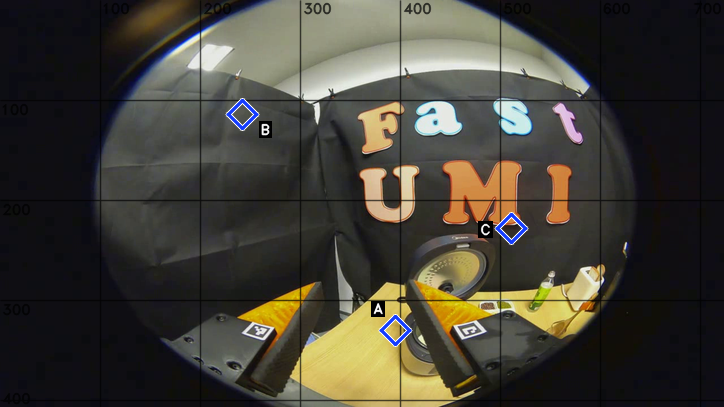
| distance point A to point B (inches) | 49.0 |
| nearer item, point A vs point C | point A |
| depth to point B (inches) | 24.4 |
